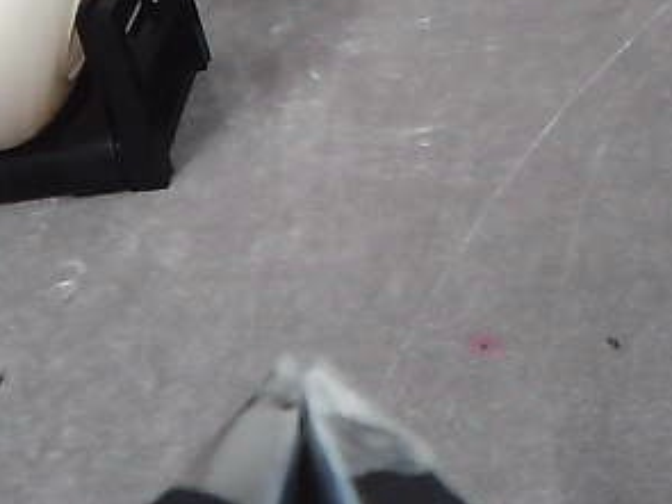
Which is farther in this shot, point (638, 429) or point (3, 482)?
point (3, 482)

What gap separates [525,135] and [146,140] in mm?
152

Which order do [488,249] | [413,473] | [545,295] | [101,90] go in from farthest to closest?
[101,90], [488,249], [545,295], [413,473]

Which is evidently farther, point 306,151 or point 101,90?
point 306,151

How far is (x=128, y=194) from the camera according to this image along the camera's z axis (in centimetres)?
42.5

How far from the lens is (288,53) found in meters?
0.50

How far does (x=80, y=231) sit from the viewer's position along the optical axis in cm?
41.0

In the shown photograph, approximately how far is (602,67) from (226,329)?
0.20 metres

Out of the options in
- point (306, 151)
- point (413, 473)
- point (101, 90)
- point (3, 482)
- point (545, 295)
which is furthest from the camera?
point (306, 151)

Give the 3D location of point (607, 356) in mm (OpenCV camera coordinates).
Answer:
(79, 30, 303)

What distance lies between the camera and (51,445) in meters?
0.32

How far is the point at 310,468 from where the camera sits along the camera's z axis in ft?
0.37

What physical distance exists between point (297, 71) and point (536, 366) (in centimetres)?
23.0

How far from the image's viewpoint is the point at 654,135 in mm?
387

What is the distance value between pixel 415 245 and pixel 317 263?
3.5cm

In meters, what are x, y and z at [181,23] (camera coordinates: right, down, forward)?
(-0.074, -0.108, 0.480)

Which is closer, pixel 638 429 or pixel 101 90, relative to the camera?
pixel 638 429

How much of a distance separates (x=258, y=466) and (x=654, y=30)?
0.40m

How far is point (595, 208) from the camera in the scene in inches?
14.10

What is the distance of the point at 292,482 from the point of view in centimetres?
11.4

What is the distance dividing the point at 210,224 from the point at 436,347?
11.7 cm

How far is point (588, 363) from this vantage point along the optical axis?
0.991ft

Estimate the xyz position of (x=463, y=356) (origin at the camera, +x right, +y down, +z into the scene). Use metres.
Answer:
(0.039, 0.032, 0.315)
